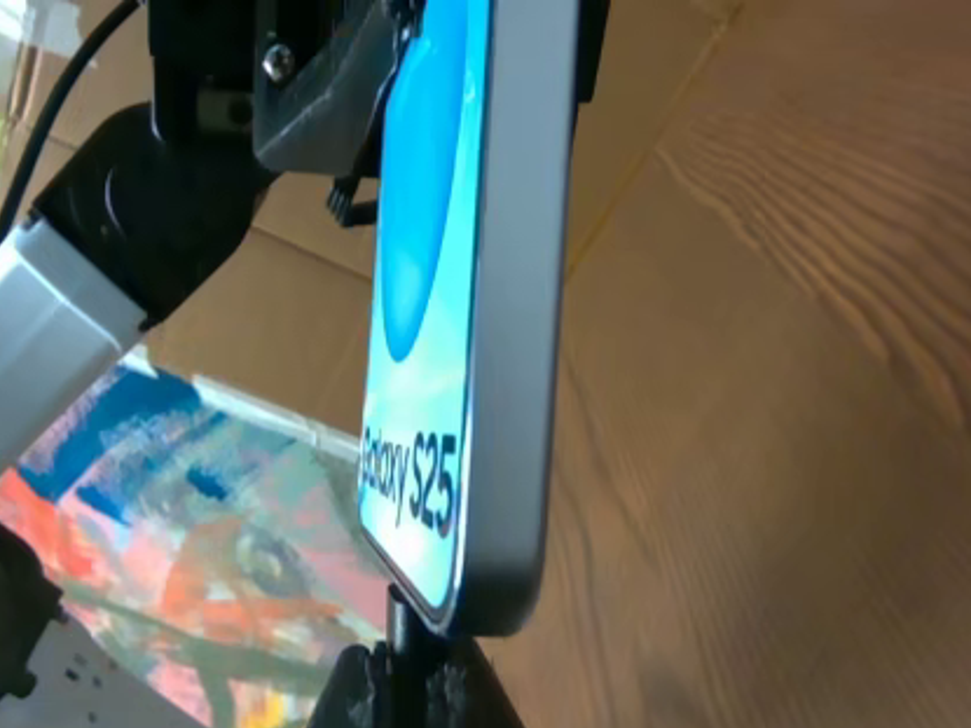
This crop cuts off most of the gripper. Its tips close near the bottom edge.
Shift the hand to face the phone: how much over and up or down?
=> Right by 1 cm and up by 3 cm
